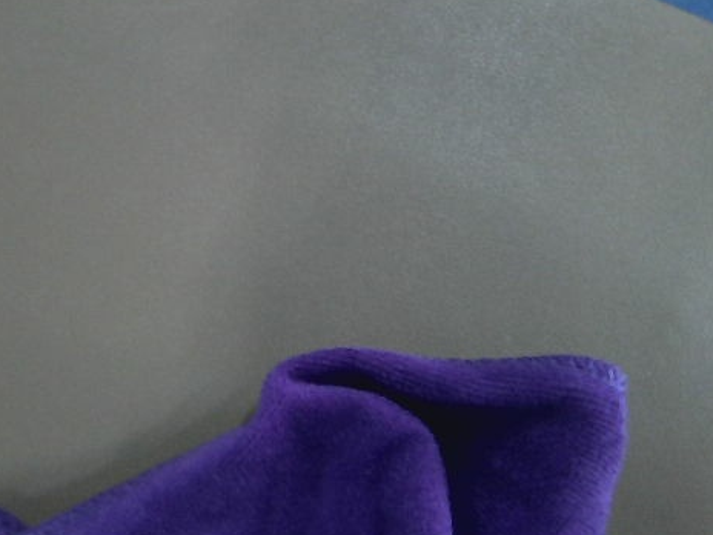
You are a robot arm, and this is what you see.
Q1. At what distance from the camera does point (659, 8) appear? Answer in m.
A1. 0.210

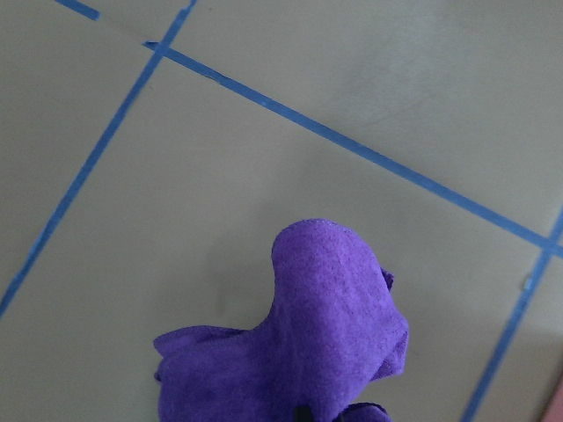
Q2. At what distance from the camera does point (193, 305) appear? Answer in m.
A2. 0.351

